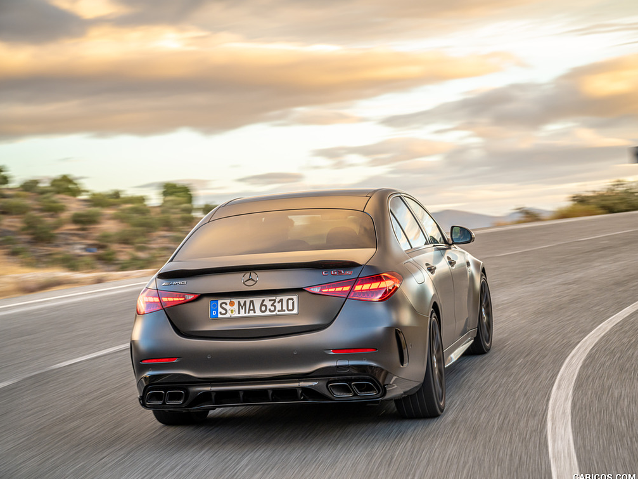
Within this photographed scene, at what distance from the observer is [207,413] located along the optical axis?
5.89 metres

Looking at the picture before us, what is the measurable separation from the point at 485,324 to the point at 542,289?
491 centimetres

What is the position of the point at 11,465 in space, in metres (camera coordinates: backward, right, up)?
(-4.99, -1.87, -1.37)

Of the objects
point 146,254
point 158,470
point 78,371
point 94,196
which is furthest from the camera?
point 94,196

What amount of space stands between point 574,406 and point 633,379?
102 centimetres

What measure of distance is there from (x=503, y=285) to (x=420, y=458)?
9.27 meters

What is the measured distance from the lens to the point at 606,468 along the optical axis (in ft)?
13.7

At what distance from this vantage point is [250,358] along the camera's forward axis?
4.91 meters

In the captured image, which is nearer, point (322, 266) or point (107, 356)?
point (322, 266)

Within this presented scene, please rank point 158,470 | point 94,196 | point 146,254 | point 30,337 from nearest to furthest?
point 158,470, point 30,337, point 146,254, point 94,196

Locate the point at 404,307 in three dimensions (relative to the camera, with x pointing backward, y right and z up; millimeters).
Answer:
(-5077, 528, -418)

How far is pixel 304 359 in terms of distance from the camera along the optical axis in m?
4.87

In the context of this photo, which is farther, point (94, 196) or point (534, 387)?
point (94, 196)

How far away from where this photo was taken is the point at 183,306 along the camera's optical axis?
511cm

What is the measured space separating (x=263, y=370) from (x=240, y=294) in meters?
0.48

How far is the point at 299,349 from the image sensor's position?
4.87m

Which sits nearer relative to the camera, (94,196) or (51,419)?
(51,419)

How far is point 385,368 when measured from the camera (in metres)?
4.94

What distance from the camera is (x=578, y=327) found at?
8.96m

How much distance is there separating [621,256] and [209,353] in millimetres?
13765

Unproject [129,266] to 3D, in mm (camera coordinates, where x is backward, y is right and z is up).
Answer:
(-34351, -7907, -1111)

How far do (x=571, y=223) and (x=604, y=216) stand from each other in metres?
4.05

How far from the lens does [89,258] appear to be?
3488 centimetres
